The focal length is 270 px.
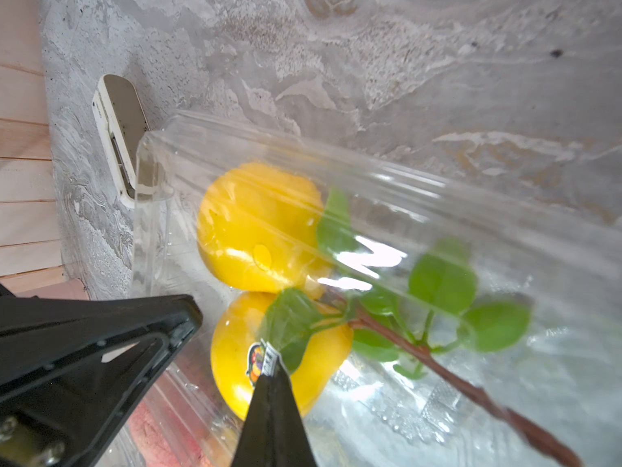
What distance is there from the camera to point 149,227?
0.252 meters

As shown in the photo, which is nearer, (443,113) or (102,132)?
(443,113)

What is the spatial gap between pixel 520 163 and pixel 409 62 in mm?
56

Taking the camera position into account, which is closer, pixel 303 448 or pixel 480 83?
pixel 303 448

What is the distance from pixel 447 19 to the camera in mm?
113

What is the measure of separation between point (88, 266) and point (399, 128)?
17.24 inches

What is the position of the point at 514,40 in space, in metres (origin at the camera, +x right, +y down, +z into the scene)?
(0.069, -0.062, 0.105)

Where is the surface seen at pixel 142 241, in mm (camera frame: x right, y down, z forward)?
(-175, 8, 262)

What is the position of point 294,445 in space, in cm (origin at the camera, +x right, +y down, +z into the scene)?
(-0.4, 4.7, 6.4)

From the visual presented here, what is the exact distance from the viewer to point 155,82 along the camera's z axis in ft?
0.710

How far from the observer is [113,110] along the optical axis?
20.7cm

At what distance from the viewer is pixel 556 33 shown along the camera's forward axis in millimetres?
100

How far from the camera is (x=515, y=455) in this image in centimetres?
12.3

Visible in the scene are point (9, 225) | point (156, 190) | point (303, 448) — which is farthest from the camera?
point (9, 225)

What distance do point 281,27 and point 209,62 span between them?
0.204 ft

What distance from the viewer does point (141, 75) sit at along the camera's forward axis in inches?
8.95

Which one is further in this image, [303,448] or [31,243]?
[31,243]

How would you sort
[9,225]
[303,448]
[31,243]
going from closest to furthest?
[303,448] < [9,225] < [31,243]

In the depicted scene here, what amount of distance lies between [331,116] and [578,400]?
142mm

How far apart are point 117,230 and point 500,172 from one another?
0.349 metres

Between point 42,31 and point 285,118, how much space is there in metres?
0.467

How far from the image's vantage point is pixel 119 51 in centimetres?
24.2

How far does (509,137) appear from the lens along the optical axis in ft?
0.359
